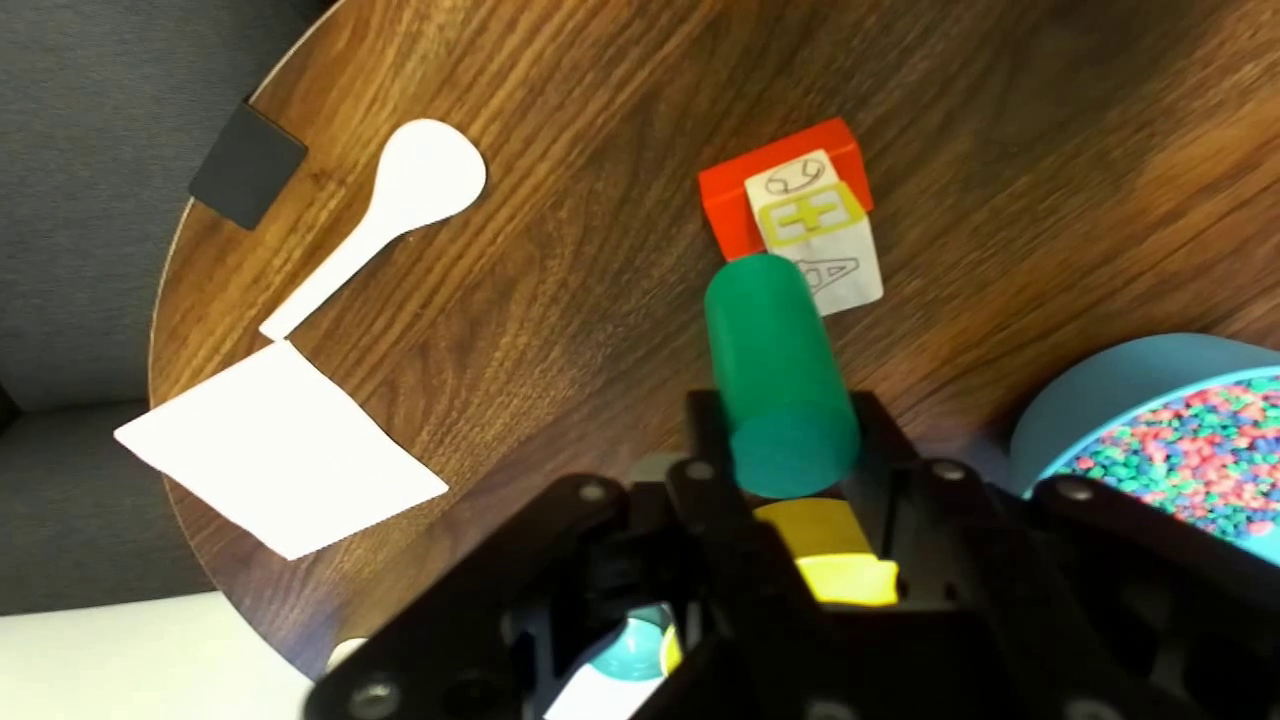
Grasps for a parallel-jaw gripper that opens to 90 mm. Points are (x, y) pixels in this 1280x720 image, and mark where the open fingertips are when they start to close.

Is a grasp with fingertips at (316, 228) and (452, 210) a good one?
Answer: No

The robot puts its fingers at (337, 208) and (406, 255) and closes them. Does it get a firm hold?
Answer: Yes

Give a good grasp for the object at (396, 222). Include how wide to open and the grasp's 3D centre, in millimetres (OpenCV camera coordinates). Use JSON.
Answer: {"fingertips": [[340, 191], [421, 251]], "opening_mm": 39, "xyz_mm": [-110, -59, 307]}

